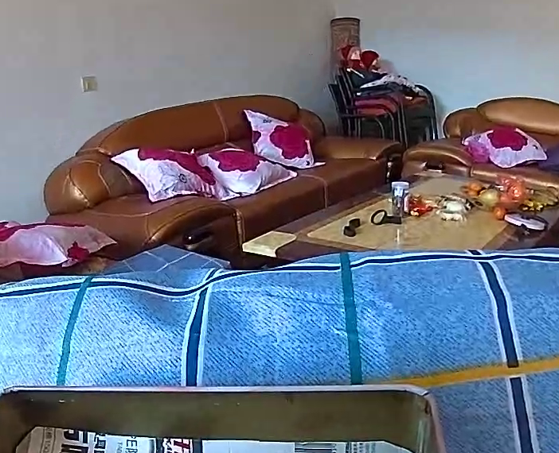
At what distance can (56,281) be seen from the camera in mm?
291

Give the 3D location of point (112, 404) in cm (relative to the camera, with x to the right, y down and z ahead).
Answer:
(-7.5, 7.6, 19.7)

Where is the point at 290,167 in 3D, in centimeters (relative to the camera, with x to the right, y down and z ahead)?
(6.2, -35.8, 292.4)

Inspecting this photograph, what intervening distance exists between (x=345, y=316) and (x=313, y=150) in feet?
10.186

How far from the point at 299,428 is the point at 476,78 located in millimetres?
4159

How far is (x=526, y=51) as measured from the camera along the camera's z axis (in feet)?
11.447

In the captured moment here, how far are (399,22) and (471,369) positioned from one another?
4381 millimetres

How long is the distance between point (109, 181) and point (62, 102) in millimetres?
629

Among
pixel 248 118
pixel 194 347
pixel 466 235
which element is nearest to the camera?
pixel 194 347

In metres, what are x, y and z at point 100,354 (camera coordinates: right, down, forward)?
(-0.097, 0.064, 0.244)

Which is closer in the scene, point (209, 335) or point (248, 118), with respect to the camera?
point (209, 335)

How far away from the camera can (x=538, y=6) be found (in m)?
3.336

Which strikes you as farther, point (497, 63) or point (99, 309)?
point (497, 63)

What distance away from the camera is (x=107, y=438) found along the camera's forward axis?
20.6 cm

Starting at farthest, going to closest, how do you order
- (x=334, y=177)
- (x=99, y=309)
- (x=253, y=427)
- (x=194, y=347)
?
(x=334, y=177), (x=99, y=309), (x=194, y=347), (x=253, y=427)

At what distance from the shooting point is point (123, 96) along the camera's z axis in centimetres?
275.3

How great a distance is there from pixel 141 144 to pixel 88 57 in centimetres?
64.6

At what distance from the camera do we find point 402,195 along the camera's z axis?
5.443ft

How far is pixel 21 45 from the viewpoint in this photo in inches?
87.21

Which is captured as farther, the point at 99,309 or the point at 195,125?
the point at 195,125

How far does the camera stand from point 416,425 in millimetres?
180

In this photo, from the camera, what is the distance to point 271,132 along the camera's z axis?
3052 millimetres

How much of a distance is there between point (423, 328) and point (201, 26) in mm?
3325
